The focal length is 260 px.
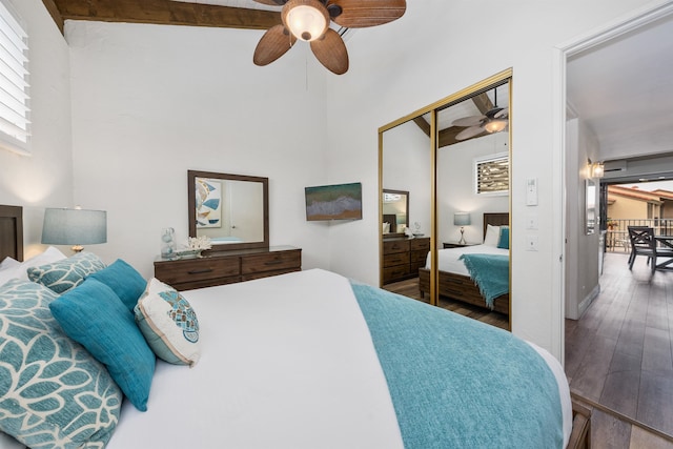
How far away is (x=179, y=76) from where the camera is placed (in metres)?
2.81

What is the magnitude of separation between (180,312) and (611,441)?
7.07 feet

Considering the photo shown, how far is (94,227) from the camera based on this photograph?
180 centimetres

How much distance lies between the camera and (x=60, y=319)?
0.63 meters

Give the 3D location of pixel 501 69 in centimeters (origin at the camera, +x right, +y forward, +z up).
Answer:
(123, 195, 115)

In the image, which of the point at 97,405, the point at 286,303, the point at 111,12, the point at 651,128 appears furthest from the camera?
the point at 651,128

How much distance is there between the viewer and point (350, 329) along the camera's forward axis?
1.15 meters

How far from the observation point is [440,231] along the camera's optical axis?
2.50 metres

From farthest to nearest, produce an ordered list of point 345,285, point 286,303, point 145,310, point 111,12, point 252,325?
1. point 111,12
2. point 345,285
3. point 286,303
4. point 252,325
5. point 145,310

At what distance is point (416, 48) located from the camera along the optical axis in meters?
2.60

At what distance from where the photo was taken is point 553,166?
1.69 metres

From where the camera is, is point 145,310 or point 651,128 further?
point 651,128

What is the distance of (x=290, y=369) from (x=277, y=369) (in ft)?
0.15

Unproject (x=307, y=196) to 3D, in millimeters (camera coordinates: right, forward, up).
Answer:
(-398, 3590, 390)

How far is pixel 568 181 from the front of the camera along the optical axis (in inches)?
113

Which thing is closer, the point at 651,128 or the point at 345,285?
the point at 345,285

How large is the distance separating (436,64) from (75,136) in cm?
333

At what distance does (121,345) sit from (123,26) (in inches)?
129

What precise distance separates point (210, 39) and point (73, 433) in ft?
12.0

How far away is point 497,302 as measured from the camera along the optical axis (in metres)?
2.12

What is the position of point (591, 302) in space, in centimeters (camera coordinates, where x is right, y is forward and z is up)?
(315, 323, -96)

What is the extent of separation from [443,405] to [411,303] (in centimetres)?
74

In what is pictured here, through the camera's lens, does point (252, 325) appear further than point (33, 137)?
No
